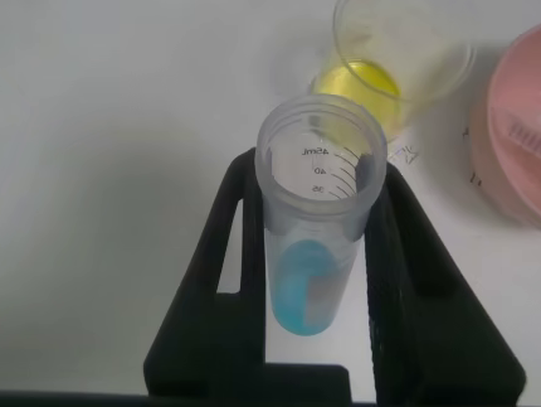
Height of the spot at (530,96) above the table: 24 mm
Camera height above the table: 300 mm
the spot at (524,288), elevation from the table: 0 mm
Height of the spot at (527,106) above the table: 21 mm
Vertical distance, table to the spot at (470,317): 225 mm
